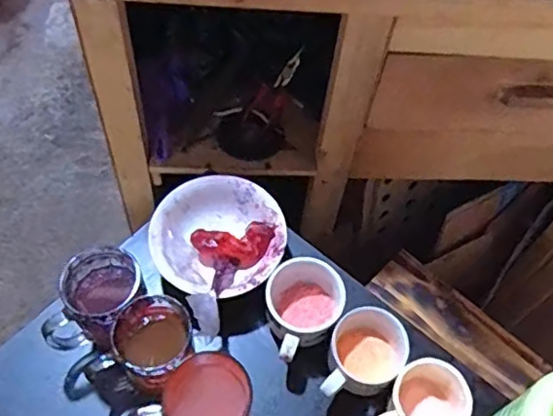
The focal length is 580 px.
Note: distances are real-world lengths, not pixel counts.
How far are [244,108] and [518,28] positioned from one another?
391mm

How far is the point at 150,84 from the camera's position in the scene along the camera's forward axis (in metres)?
0.816

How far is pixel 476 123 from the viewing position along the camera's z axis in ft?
2.517

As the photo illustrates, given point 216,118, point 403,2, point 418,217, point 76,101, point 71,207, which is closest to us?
point 403,2

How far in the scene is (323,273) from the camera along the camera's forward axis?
674 millimetres

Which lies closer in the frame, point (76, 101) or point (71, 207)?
point (71, 207)

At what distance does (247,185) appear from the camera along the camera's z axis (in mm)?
728

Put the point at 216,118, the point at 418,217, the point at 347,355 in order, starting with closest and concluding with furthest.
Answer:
the point at 347,355 → the point at 216,118 → the point at 418,217

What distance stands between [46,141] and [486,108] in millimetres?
1275

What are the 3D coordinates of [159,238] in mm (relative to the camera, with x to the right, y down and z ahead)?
(-136, 34, 690)

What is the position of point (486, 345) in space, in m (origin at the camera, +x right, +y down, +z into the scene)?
(0.291, 0.190, 0.808)

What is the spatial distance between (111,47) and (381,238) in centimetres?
61.8

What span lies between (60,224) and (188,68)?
82.2cm

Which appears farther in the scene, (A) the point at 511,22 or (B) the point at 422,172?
(B) the point at 422,172

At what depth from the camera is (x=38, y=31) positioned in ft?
6.006

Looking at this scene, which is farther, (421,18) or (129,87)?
(129,87)

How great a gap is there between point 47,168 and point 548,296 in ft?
4.093

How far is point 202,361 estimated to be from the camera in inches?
22.59

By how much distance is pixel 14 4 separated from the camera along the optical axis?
77.44 inches

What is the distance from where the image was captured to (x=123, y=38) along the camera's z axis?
65.7cm

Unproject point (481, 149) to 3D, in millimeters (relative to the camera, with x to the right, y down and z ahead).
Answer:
(298, -85, 829)

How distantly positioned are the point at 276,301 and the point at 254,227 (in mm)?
91

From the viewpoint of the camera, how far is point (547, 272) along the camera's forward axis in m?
1.068
